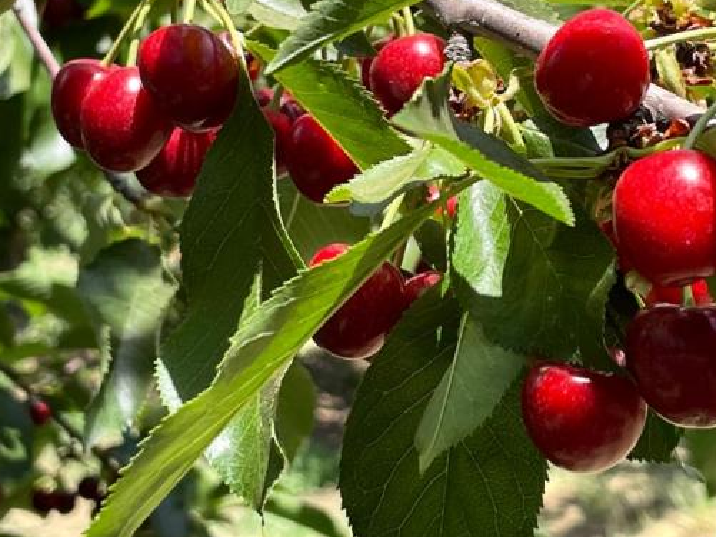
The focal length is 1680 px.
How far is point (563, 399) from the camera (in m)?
0.33
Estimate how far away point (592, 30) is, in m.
0.33
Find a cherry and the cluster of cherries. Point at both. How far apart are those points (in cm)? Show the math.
Cherry: at (676, 216), depth ≈ 29.9 cm
Cluster of cherries: at (673, 259), depth ≈ 30.2 cm
Offset in the image plane ≈ 0.8 cm
Depth offset = 30.2 - 29.9 = 0.3 cm
Straight-line distance = sqrt(offset in the image plane^2 + depth offset^2) = sqrt(0.8^2 + 0.3^2) = 0.9 cm
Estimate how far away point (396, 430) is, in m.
0.36
